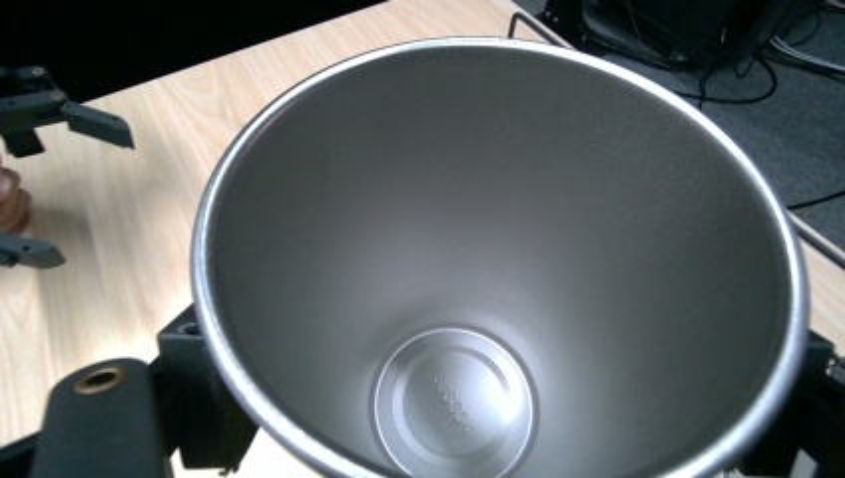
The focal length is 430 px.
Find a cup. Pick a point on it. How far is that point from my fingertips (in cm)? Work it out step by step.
Where the fingertips would meet: at (456, 264), depth ~ 11.2 cm
Cup: at (499, 247), depth ~ 11.4 cm
Forward = object depth - fingertip depth = 11.4 - 11.2 = 0.2 cm
Right of the fingertips ~ 1.1 cm
Down from the fingertips ~ -0.4 cm
Total distance = sqrt(forward**2 + right**2 + down**2) = sqrt(0.2**2 + 1.1**2 + (-0.4)**2) = 1.2 cm
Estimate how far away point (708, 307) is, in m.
0.062
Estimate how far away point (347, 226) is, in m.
0.092
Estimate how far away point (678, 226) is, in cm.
6.9
